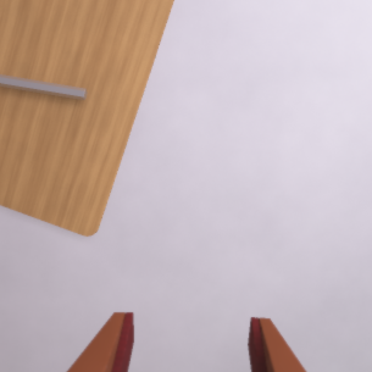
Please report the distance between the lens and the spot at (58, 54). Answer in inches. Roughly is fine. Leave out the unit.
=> 13
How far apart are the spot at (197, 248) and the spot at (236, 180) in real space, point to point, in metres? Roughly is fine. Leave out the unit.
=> 0.06
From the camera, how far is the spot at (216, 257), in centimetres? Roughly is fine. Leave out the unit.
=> 33
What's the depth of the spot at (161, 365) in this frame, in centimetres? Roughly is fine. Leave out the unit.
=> 34
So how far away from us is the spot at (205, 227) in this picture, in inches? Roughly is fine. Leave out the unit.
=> 13
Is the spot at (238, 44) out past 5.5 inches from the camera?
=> yes
